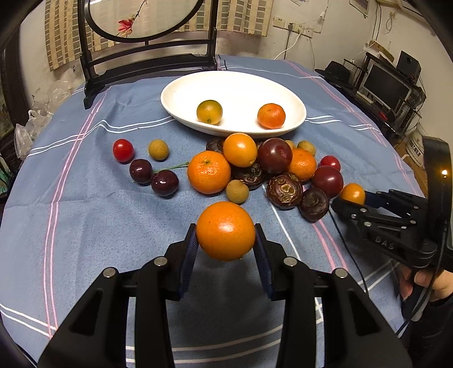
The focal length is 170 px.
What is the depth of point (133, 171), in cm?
17.1
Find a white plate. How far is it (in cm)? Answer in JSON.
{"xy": [241, 93], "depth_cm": 32.6}
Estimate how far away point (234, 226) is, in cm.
10.0
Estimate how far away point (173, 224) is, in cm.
16.1
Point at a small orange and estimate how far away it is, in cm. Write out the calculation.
Position in the image: (239, 147)
Edges: (240, 132), (240, 167)
Span in the image = 167 - 132 = 35 px
Real span ≈ 3.5 cm
Distance = focal length × real span / span in the image = 170 × 3.5 / 35 = 17.0 cm
